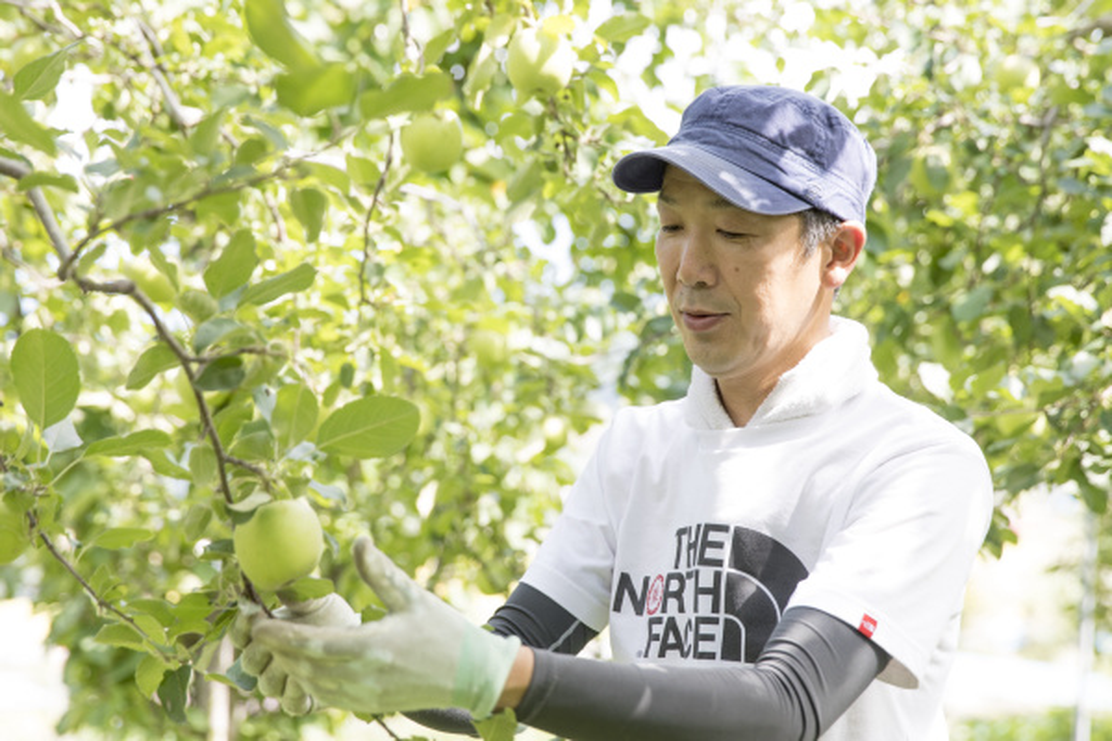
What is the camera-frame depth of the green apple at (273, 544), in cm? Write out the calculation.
Opposite edges: (238, 564), (320, 522)
Real size across the line of sight: about 7.8 cm
Apparent size = sqrt((320 - 238)^2 + (564 - 522)^2) = 92 px
Focal length: about 1210 px
Depth = focal length * real size / apparent size = 1210 * 7.8 / 92 = 102.6 cm
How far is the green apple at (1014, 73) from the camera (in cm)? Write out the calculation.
Opposite edges: (994, 72), (1040, 72)
Real size across the line of sight: about 9.5 cm
Apparent size = 1040 - 994 = 46 px
Depth = focal length * real size / apparent size = 1210 * 9.5 / 46 = 249.9 cm
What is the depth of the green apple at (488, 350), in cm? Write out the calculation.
Opposite edges: (468, 348), (507, 348)
Real size across the line of sight: about 8.3 cm
Apparent size = 507 - 468 = 39 px
Depth = focal length * real size / apparent size = 1210 * 8.3 / 39 = 257.5 cm
